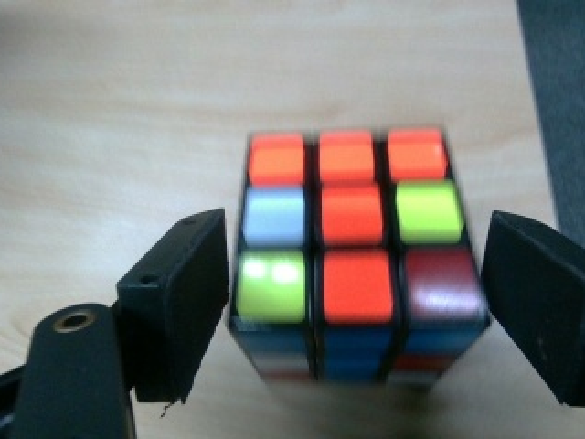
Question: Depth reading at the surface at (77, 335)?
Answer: 6.3 centimetres

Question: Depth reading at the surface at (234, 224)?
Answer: 16.9 centimetres

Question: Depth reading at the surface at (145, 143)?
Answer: 20.1 centimetres

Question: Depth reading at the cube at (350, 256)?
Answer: 8.7 centimetres

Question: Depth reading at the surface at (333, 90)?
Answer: 20.8 centimetres

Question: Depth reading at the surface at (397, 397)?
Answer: 12.5 centimetres

